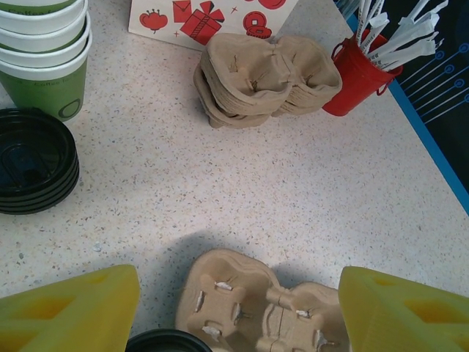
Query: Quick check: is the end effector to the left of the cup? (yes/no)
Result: no
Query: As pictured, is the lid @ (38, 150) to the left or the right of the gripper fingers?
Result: left
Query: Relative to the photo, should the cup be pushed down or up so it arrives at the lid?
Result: down
